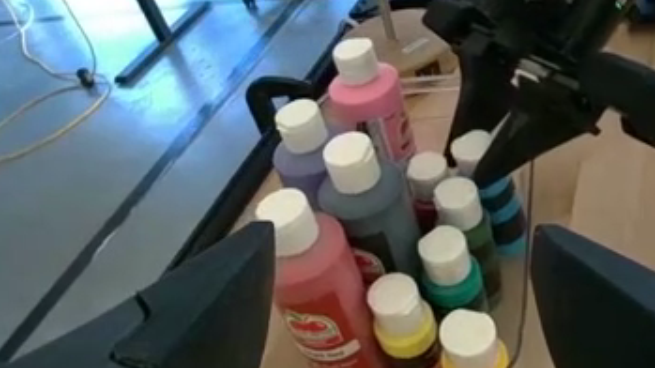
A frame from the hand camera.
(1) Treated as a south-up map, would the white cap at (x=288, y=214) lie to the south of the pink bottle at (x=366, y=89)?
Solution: no
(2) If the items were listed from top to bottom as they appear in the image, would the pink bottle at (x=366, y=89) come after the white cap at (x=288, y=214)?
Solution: no
